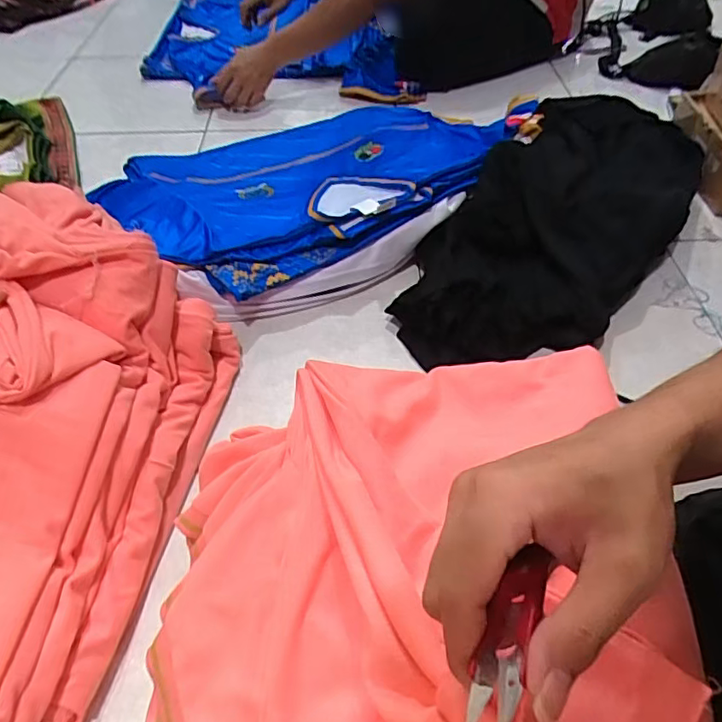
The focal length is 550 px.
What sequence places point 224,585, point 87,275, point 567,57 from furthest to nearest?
point 567,57, point 87,275, point 224,585

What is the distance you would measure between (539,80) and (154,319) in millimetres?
1137

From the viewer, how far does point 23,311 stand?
54.2 cm

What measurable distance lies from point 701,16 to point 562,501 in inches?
78.01

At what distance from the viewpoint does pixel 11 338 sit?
50.7 cm

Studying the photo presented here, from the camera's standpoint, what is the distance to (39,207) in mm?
649

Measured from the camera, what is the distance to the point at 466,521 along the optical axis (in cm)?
23.4

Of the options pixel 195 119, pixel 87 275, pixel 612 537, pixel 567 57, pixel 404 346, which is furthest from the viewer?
pixel 567 57

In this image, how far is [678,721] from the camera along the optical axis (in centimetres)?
28.6

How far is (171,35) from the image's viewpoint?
4.338ft

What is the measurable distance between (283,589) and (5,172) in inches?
37.13

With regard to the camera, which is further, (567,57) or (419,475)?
(567,57)

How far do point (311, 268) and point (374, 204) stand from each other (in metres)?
0.13

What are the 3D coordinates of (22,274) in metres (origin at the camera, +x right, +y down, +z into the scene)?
(-0.344, -0.088, 0.562)

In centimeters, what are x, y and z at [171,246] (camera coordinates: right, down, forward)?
(-25.7, -15.6, 75.2)

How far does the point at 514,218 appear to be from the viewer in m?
0.77

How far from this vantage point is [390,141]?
942 mm

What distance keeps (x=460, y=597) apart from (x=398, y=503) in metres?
0.15

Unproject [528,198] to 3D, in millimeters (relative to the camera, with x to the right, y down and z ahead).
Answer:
(239, -232, 787)

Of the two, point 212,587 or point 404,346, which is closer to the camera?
point 212,587

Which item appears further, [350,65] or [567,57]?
[567,57]

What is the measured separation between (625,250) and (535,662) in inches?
27.02

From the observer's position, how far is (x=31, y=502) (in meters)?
0.47
